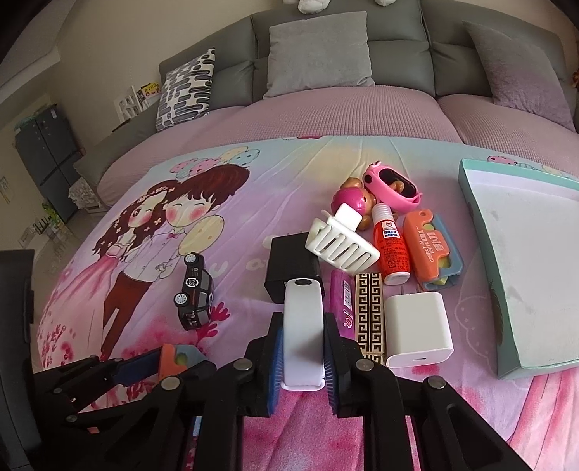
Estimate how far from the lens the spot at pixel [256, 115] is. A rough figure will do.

63 cm

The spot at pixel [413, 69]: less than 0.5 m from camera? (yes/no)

no

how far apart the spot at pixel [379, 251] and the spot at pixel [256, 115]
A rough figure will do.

61 cm

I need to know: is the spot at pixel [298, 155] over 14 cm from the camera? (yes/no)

yes

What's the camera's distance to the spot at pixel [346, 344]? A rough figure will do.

9 cm

